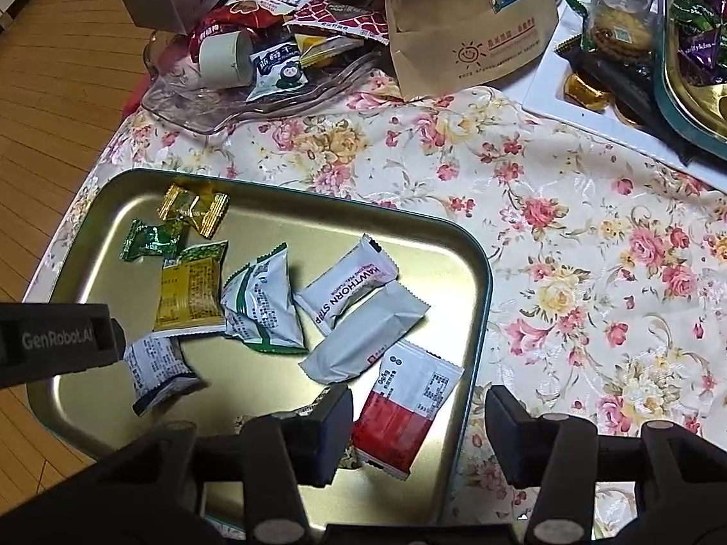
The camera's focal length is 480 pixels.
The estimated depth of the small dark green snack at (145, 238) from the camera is 12 inches.
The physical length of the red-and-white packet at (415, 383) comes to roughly 3 inches.
